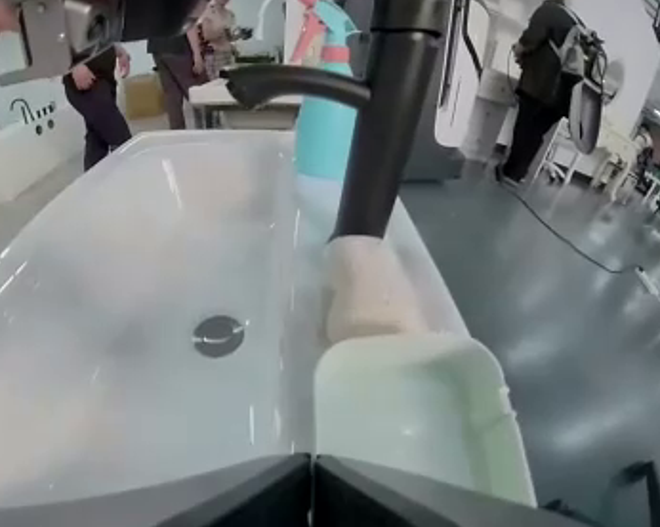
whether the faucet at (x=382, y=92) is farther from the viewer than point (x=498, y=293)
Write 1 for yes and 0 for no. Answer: 0
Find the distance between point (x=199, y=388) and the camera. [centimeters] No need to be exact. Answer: 25 centimeters from the camera.
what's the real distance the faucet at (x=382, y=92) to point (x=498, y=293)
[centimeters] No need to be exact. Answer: roughly 108 centimeters
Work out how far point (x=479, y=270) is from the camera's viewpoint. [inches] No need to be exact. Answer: 44 inches, roughly.
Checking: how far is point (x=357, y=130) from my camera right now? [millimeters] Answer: About 181 millimeters from the camera.
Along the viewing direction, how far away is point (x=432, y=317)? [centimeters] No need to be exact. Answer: Point (x=432, y=317) sits about 18 centimeters away.
